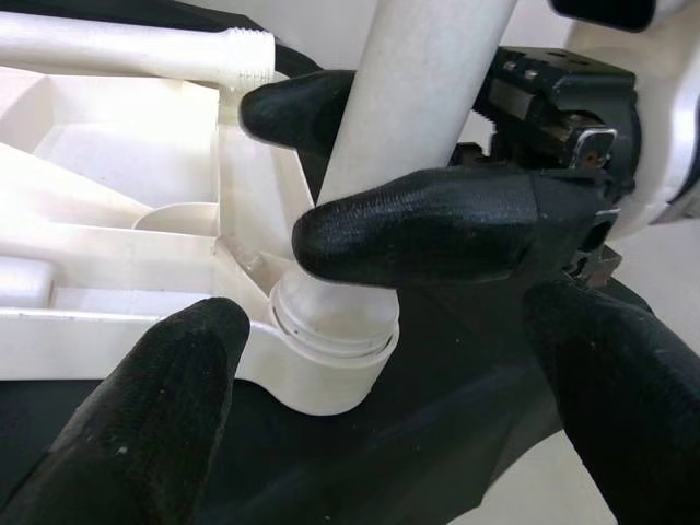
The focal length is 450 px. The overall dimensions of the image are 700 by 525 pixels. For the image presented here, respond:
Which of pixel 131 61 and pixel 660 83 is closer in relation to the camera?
pixel 660 83

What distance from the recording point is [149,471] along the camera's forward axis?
5.8cm

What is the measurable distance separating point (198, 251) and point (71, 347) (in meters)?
0.066

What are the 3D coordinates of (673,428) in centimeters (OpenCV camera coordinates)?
(4.3, 2.3, 6.0)

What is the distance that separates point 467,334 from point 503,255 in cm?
20.0

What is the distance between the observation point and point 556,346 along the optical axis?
0.283ft

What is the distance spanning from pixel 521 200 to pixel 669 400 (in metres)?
0.047

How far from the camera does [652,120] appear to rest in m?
0.129

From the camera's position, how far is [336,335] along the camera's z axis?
0.186 meters

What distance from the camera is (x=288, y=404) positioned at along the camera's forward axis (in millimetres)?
213

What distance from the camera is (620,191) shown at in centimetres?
13.4

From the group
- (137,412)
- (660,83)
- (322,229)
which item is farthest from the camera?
(660,83)

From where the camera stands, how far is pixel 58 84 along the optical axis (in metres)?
0.333

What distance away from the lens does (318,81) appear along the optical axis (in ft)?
0.507

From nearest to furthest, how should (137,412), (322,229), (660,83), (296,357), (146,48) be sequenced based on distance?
(137,412) → (322,229) → (660,83) → (296,357) → (146,48)

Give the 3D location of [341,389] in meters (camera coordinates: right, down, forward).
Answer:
(-0.005, 0.058, 0.204)

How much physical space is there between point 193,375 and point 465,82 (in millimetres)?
95

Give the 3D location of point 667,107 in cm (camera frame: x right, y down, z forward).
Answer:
(8.9, -4.4, 12.6)

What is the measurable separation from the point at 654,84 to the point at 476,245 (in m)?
0.083

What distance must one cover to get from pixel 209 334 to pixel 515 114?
108 millimetres

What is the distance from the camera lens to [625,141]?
5.02 inches

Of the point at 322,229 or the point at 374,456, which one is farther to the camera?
the point at 374,456

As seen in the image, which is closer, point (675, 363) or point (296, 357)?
point (675, 363)
